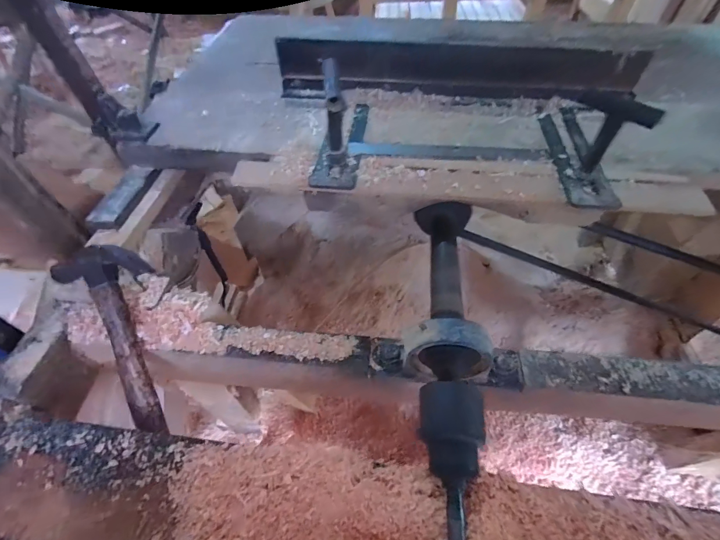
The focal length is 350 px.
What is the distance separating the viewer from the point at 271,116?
1.903ft

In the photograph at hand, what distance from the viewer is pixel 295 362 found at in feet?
1.412

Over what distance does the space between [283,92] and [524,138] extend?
0.420 meters

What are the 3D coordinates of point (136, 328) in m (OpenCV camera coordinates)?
(-0.283, 0.074, 0.437)

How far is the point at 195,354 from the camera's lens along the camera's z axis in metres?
0.437

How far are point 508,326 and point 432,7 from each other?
220.7 cm

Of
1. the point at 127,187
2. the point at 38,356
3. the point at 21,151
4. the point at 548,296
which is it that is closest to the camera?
the point at 38,356

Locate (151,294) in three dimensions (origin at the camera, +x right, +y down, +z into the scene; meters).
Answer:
(-0.275, 0.032, 0.456)

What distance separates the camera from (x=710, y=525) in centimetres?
32.0

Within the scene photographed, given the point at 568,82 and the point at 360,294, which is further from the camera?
the point at 360,294

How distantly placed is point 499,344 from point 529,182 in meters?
0.672

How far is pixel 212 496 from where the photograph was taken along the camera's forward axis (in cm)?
34.1

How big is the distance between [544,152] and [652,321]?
30.60 inches

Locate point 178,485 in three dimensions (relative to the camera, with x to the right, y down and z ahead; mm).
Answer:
(-184, 218, 350)

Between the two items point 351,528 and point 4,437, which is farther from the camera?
point 4,437

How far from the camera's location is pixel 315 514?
32.3 cm

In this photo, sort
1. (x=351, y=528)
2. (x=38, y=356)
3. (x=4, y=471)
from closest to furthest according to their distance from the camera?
(x=351, y=528) → (x=4, y=471) → (x=38, y=356)

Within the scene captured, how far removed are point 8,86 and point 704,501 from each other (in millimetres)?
3088

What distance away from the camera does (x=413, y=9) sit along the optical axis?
2.289 metres

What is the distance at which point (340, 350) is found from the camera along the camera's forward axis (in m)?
0.432

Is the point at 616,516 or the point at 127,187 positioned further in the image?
the point at 127,187

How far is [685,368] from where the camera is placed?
0.407 meters

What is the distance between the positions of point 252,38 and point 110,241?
550 millimetres
